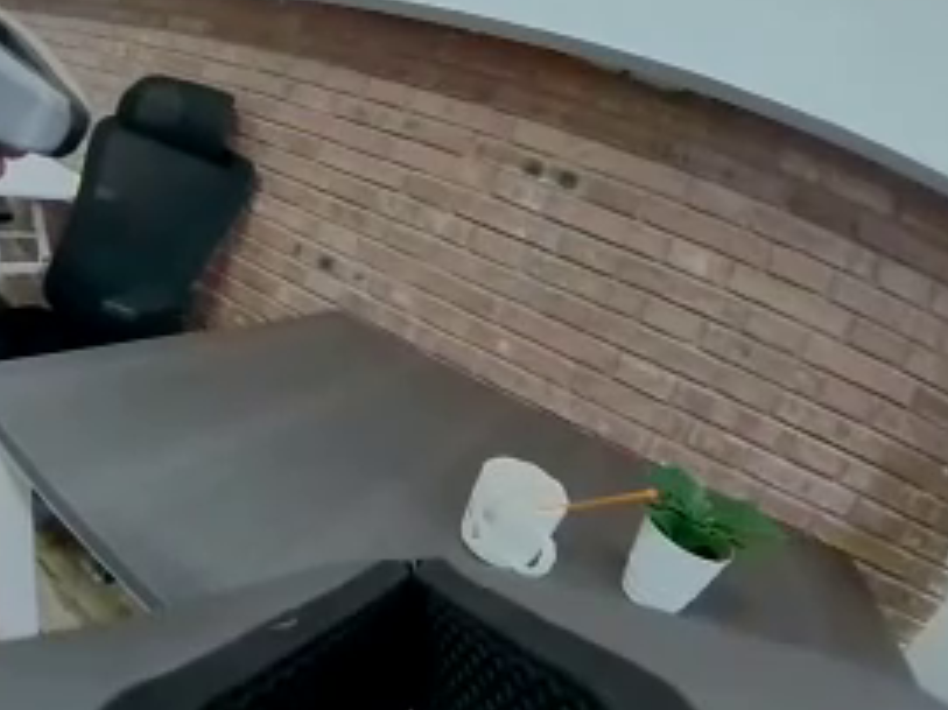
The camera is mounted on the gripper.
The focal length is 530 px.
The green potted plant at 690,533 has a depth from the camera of 51.3 centimeters.
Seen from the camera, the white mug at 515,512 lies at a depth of 51.8 centimeters.
